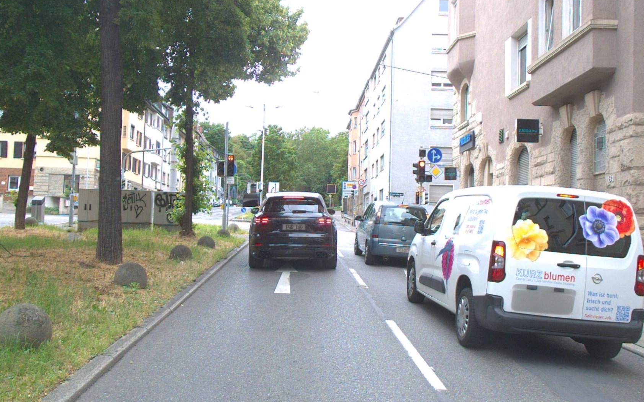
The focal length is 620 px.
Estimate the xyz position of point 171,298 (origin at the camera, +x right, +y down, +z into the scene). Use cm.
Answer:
(-216, 134, 887)

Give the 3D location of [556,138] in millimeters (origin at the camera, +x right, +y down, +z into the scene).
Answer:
(6239, -1597, 16529)

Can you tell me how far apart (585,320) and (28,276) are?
24.6 ft

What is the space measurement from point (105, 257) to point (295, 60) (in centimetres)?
955

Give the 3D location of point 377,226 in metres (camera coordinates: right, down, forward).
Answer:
(1.38, 0.60, 15.34)

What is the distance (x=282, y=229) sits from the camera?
12.7m

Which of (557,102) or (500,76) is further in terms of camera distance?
(500,76)

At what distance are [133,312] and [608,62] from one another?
11.0 m

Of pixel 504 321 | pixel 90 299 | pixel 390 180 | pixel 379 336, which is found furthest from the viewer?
pixel 390 180

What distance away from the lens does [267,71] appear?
18111 mm

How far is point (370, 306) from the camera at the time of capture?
915 cm

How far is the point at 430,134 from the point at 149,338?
133 ft

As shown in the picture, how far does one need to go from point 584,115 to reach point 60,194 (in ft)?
162

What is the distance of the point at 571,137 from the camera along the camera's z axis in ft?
52.9

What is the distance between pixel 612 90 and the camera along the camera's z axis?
13.5 metres

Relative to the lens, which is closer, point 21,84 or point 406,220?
point 21,84

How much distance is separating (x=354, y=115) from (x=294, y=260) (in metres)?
61.9

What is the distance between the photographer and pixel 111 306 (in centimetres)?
757

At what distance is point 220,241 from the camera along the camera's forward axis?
19175 millimetres

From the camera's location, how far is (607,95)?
13.8 meters

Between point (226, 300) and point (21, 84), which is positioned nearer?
point (226, 300)

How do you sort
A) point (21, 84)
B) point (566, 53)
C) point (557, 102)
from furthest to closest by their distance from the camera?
point (557, 102)
point (566, 53)
point (21, 84)

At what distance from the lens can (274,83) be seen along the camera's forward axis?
1807 centimetres
